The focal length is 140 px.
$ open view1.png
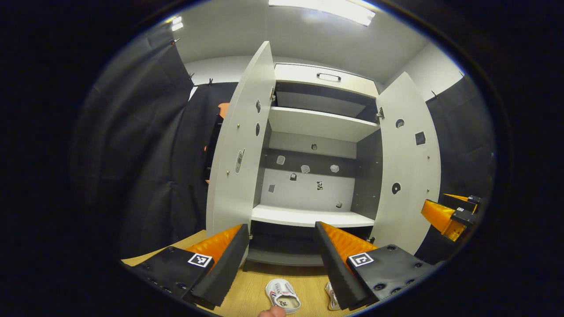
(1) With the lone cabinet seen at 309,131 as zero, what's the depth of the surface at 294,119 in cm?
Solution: -11.9 centimeters
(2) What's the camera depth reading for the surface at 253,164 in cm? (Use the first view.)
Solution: 37.9 centimeters
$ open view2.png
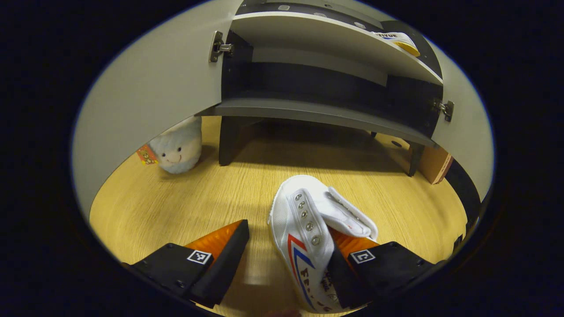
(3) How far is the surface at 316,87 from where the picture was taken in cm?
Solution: 37.9 centimeters
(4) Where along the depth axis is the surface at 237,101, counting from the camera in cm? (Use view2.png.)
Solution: 20.4 centimeters
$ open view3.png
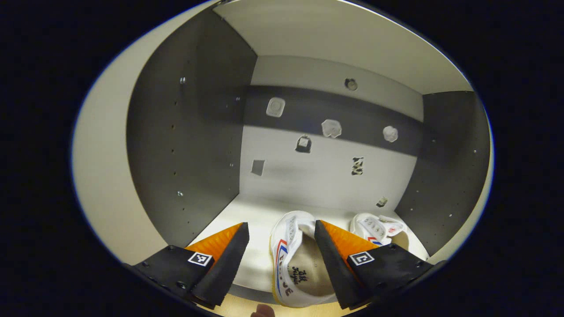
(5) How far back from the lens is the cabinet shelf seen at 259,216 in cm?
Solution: 28.6 centimeters
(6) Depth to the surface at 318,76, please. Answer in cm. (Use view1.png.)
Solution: 50.3 centimeters
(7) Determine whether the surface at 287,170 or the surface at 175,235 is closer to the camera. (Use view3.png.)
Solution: The surface at 175,235
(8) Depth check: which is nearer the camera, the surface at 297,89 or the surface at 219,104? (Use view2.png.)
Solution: The surface at 219,104
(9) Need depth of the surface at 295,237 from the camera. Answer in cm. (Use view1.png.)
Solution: 64.7 centimeters
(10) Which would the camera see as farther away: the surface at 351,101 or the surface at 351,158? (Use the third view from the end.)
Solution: The surface at 351,158
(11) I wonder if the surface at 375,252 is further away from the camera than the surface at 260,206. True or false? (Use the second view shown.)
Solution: False
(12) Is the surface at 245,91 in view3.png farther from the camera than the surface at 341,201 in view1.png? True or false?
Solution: False
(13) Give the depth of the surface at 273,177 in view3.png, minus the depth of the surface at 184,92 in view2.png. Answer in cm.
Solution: 24.4 centimeters
